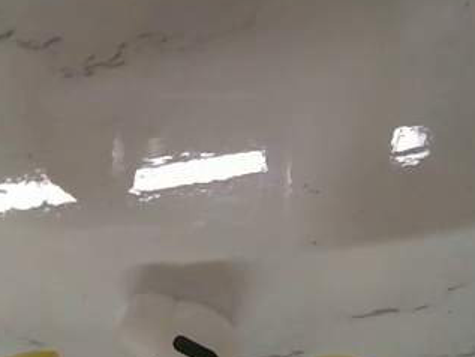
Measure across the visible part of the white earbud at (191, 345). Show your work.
True size ≈ 1.9 cm
Opposite edges: (133, 353), (236, 340)
Apparent size = √((236 - 133)² + (353 - 340)²) = 104 px
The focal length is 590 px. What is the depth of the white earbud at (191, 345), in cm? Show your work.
Depth = focal length · true size / apparent size = 590 · 1.9 / 104 = 10.8 cm
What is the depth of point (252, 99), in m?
0.092
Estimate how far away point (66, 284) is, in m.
0.115
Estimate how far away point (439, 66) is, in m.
0.087
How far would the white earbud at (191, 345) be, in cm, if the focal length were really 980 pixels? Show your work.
Depth = focal length · true size / apparent size = 980 · 1.9 / 104 = 17.9 cm
